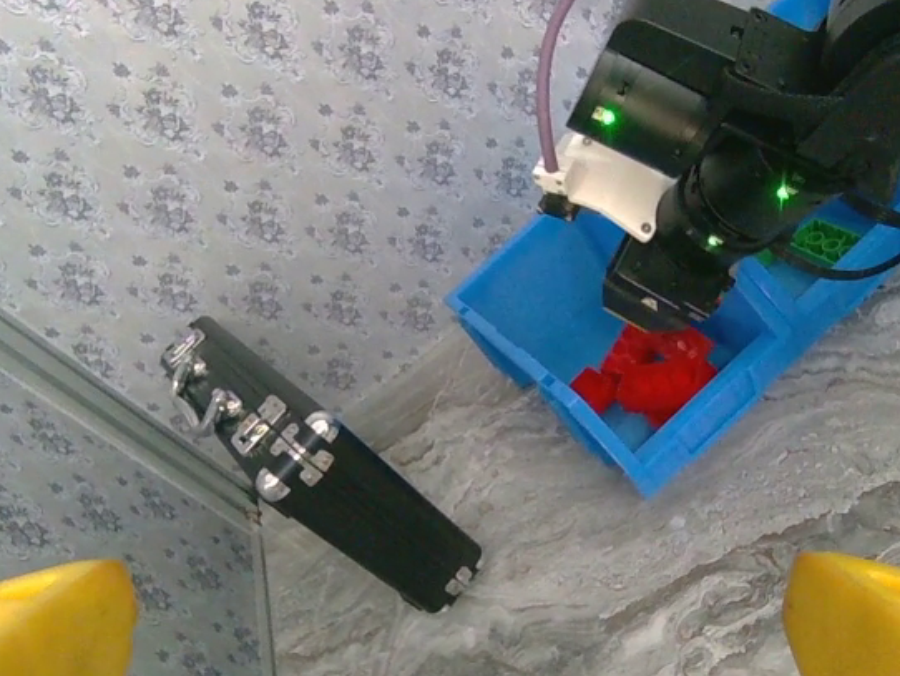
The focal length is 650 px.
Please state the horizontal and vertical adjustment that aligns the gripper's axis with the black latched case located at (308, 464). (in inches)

It's 3.5 in left and 6.3 in down.

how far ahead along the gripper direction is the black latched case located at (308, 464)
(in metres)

Around 0.255 m forward.

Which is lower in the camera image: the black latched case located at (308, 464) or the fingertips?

The fingertips are lower in the camera image.

